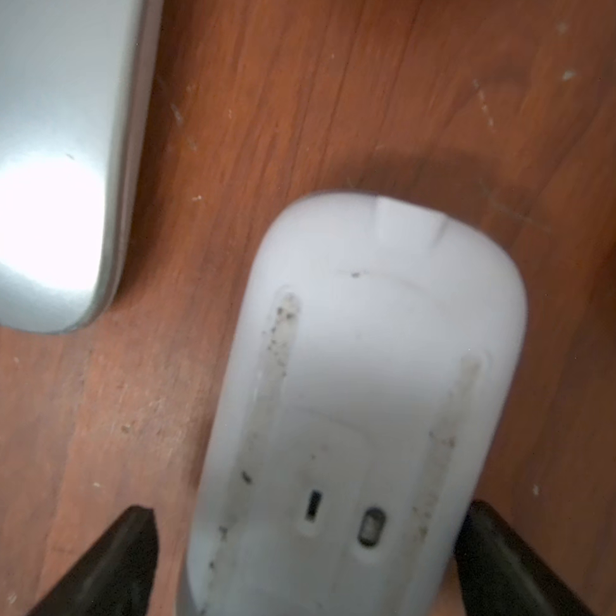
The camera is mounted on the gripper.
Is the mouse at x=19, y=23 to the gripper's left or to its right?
Left
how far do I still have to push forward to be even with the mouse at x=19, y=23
Roughly 3.8 cm
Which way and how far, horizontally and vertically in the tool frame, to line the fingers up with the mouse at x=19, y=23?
6.1 cm left; 9.4 cm up
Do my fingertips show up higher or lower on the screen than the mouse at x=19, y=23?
Lower
